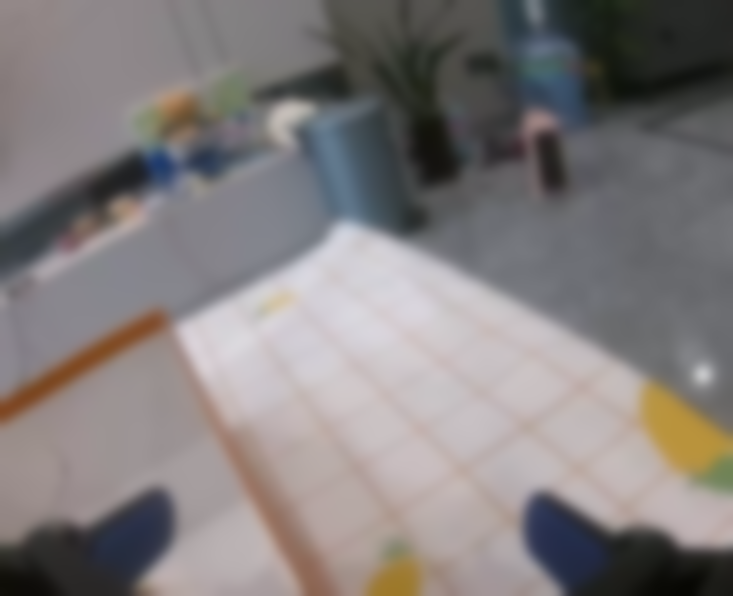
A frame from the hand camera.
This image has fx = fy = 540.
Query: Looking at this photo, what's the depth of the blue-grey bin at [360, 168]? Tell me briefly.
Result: About 1.45 m from the camera.
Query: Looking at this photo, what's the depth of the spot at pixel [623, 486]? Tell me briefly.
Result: 0.26 m.
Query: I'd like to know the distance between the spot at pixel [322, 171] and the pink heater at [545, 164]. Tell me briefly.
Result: approx 0.63 m
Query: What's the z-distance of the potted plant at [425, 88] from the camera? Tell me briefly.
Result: Maybe 1.76 m.
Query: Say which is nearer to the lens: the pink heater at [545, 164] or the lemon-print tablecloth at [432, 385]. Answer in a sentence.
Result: That's the lemon-print tablecloth.
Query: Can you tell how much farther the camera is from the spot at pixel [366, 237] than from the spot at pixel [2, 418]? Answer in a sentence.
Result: That's about 0.32 m.
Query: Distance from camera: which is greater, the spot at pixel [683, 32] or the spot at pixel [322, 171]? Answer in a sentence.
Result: That would be the spot at pixel [683, 32].
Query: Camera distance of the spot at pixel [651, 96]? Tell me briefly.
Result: Looks like 2.14 m.
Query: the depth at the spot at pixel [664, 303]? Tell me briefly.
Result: Depth: 1.00 m.
